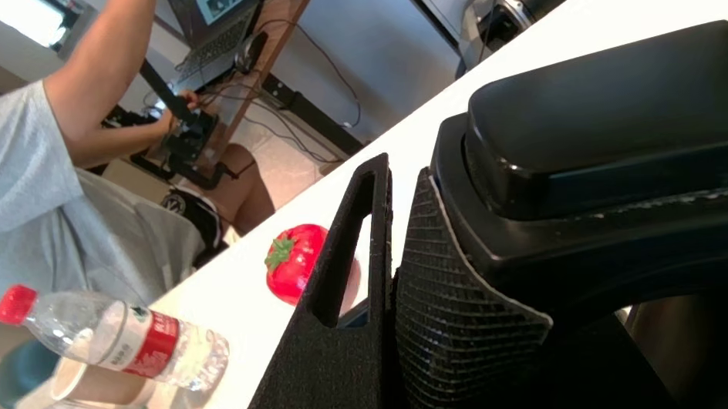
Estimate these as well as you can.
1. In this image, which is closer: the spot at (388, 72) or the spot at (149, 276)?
The spot at (149, 276).
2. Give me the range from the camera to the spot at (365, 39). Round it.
About 175 centimeters.
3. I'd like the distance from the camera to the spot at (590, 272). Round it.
About 6 centimeters.
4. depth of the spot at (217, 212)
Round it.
About 125 centimeters.
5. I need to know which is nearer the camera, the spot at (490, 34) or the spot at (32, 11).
The spot at (490, 34).
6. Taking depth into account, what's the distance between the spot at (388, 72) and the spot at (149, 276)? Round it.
About 117 centimeters.
